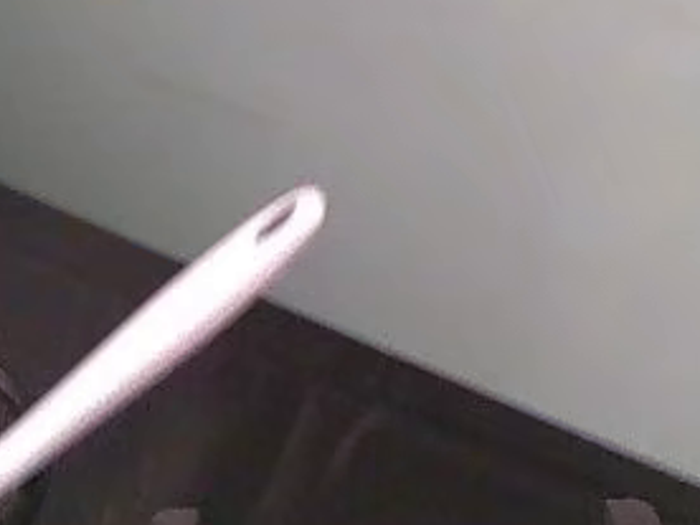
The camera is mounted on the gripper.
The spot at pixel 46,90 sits 0.835 m from the camera.
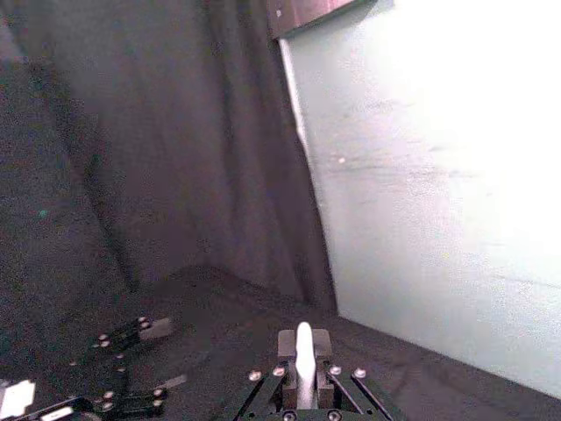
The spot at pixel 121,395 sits 0.313 m from the camera.
